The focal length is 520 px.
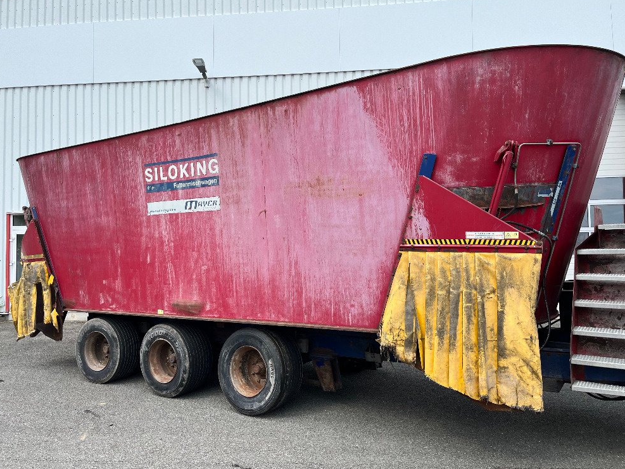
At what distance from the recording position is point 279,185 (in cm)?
527

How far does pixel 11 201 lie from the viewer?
13329 mm

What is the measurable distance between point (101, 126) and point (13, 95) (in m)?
2.64

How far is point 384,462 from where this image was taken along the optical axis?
13.8 ft

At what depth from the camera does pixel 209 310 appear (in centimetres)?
584

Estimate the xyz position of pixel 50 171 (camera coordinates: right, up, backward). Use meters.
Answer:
(-3.70, 0.89, -7.37)

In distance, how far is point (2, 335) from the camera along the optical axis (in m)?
11.1

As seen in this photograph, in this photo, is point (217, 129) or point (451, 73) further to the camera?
point (217, 129)

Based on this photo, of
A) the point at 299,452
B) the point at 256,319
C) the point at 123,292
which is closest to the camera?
the point at 299,452

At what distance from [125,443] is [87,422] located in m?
0.86

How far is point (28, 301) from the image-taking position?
24.9 ft

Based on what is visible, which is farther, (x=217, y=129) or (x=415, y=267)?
(x=217, y=129)

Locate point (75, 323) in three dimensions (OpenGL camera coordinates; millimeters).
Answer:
(-5699, -2148, -12553)

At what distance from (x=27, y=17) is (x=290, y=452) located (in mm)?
13296

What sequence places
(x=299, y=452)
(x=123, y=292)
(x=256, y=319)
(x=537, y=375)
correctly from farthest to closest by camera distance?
(x=123, y=292)
(x=256, y=319)
(x=299, y=452)
(x=537, y=375)

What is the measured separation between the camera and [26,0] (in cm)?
1306

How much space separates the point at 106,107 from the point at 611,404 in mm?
12030

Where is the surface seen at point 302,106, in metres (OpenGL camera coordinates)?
(-0.10, 1.26, -5.09)

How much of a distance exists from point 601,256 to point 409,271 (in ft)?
5.08

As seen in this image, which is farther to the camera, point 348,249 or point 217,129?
point 217,129

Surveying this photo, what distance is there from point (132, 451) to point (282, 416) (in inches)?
62.1

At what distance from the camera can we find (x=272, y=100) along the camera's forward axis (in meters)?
5.27

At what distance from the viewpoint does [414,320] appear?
423 centimetres
